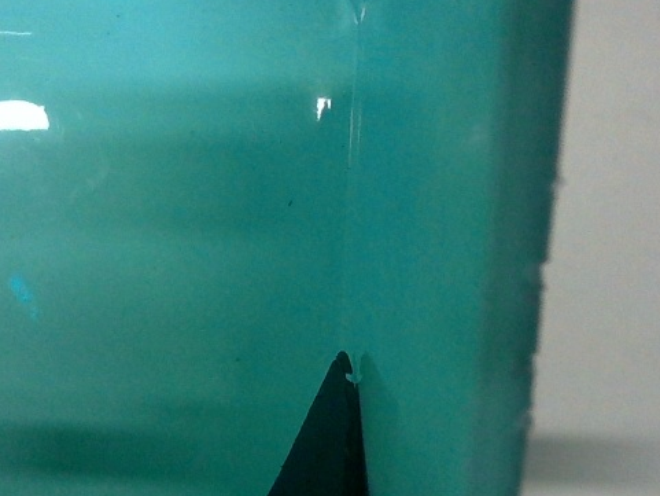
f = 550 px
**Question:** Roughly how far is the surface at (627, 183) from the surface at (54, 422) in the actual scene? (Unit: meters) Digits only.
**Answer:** 0.159

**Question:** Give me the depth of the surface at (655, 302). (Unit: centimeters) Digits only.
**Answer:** 13.8

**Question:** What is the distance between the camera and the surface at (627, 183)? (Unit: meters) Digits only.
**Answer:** 0.136

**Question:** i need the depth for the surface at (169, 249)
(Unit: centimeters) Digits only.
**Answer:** 13.6

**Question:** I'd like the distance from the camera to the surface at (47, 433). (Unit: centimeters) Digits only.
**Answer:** 14.4

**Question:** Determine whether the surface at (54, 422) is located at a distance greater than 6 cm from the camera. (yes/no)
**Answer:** Yes

